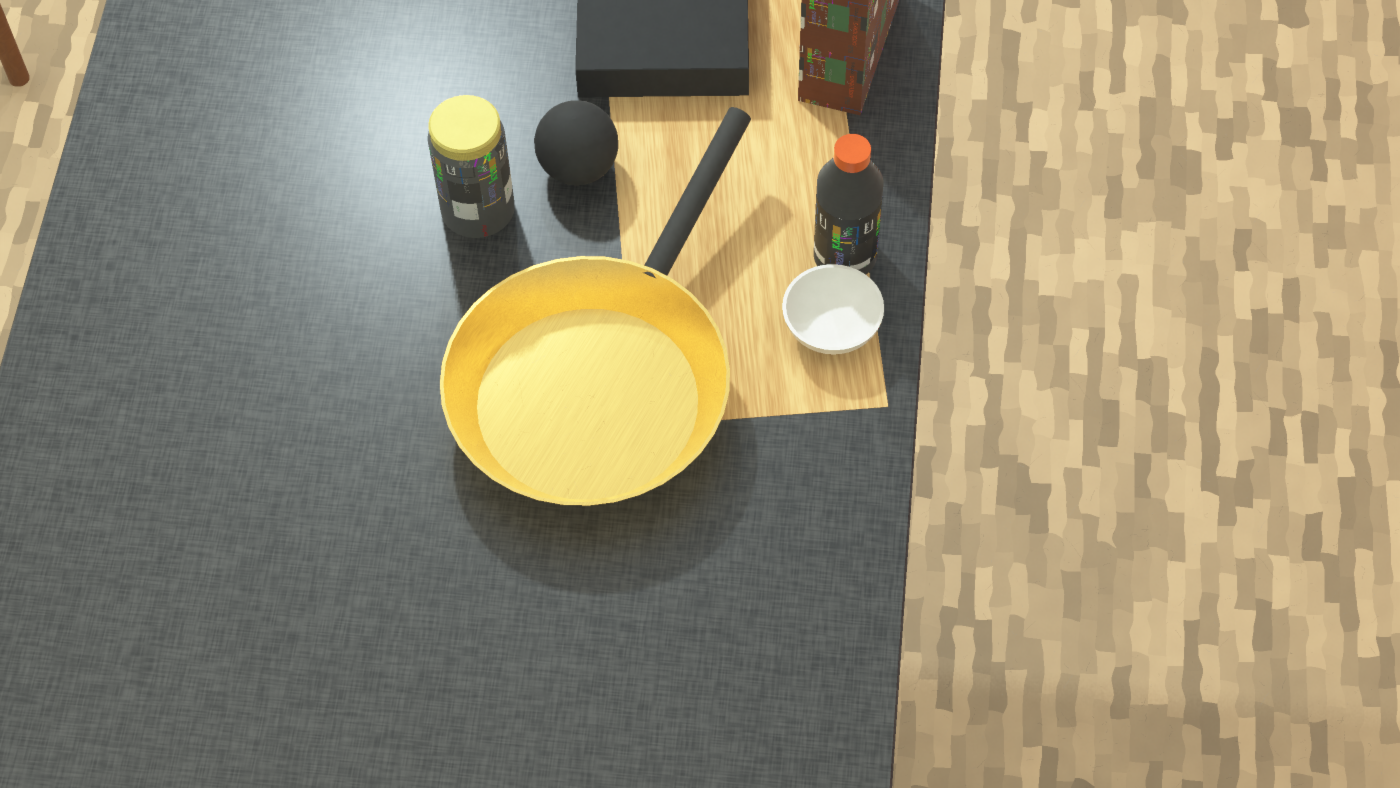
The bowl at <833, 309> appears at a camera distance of 210 centimeters.
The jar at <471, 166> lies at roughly 205 centimeters from the camera.
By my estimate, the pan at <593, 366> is 207 centimeters from the camera.
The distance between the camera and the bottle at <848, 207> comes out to 202 centimeters.
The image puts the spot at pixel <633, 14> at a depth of 221 centimeters.
